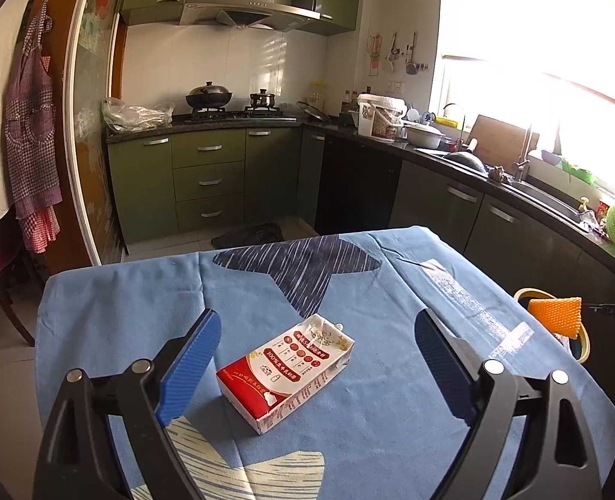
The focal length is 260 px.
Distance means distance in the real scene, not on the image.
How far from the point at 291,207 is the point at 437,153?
1.162 metres

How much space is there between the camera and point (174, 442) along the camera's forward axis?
0.492 ft

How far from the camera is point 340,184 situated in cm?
145.2

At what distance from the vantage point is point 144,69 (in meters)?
1.303

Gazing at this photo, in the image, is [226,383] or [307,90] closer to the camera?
[226,383]

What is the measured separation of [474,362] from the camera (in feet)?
0.226

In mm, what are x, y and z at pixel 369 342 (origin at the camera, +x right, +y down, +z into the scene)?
(66, 100, 267)

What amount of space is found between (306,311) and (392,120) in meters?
1.151

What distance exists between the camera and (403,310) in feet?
1.018

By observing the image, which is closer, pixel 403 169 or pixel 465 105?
pixel 403 169

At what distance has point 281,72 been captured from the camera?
1.844 m

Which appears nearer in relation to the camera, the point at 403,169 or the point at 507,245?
the point at 507,245

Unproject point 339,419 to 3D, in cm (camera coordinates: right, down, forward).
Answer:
(2.6, 14.5, 19.0)

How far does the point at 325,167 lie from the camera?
5.060 feet

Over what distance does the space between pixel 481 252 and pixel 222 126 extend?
1.501m

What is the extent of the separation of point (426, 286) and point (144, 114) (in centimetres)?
163.1

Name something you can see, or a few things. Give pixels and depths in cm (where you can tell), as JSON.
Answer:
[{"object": "blue tablecloth", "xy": [148, 296], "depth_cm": 27.1}, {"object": "sink", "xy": [547, 199]}]

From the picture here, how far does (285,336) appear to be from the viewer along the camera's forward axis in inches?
8.80
